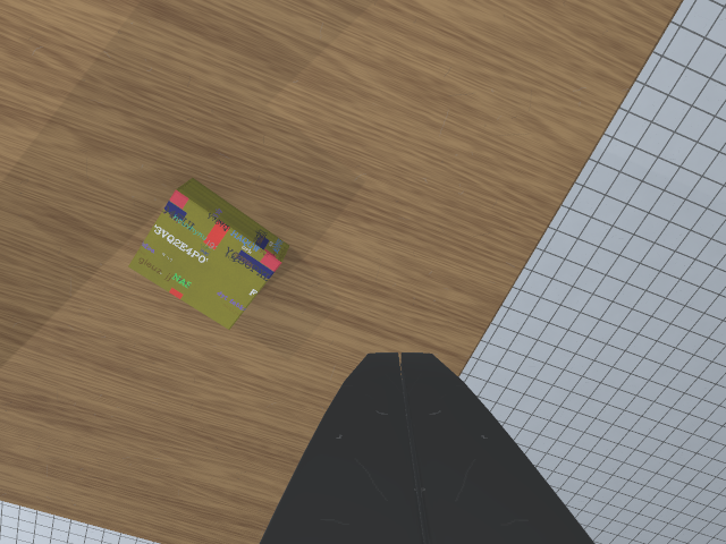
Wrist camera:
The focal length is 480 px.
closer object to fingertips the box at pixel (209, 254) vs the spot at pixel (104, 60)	the box at pixel (209, 254)
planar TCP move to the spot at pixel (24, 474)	26.7 cm to the left, 21.1 cm down
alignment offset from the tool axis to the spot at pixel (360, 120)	1.2 cm to the left, 4.8 cm up
